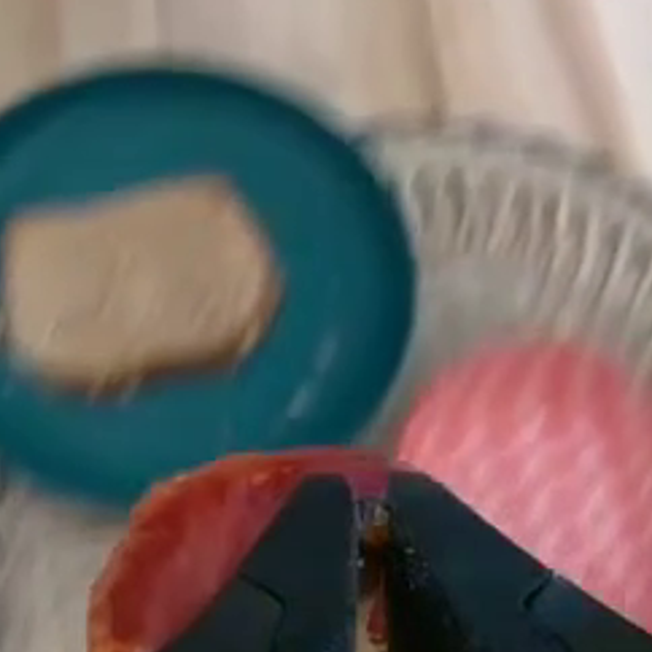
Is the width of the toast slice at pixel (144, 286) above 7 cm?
yes
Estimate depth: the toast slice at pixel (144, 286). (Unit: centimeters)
35.4 cm
